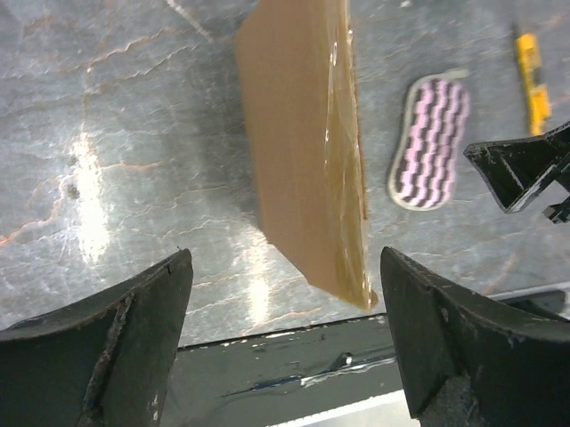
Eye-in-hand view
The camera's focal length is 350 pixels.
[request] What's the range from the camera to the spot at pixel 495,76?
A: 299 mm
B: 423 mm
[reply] B
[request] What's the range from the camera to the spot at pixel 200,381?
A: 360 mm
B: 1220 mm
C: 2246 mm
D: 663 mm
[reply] A
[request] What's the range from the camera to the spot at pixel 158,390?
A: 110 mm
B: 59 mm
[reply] A
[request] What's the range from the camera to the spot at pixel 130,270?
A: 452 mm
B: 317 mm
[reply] B
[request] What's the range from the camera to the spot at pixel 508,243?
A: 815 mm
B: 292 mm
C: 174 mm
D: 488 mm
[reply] D
